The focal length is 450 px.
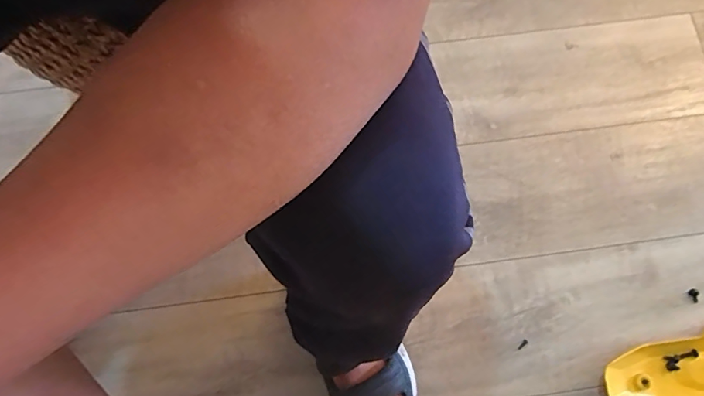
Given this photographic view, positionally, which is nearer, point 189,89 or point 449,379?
point 189,89

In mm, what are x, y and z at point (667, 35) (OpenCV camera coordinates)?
(557, -287, 763)

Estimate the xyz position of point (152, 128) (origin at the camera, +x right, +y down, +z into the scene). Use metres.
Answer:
(-0.063, -0.022, 0.156)

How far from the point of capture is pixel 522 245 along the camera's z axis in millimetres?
666

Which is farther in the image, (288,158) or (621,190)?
(621,190)

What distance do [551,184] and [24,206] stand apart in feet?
2.270

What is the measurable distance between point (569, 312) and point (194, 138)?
63.4 cm

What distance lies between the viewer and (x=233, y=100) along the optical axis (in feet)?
0.514

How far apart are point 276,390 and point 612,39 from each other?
2.637ft

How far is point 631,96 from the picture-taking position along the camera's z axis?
0.734 metres

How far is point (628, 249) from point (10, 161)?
103.0 centimetres

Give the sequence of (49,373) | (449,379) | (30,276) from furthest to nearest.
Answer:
(449,379)
(49,373)
(30,276)

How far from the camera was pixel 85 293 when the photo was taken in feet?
0.518

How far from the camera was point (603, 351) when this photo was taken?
1.983 ft

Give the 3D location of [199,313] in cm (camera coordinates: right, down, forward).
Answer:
(-22.3, 17.4, 69.7)

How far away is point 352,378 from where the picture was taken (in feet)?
1.917

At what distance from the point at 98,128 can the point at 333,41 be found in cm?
8.1

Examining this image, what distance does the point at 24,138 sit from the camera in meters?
0.850

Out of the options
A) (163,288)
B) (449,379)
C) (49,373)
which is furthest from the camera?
(163,288)

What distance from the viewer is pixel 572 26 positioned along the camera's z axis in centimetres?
78.1

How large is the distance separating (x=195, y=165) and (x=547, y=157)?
0.669 m

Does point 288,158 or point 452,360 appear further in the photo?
point 452,360

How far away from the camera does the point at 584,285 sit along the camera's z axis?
0.644 meters
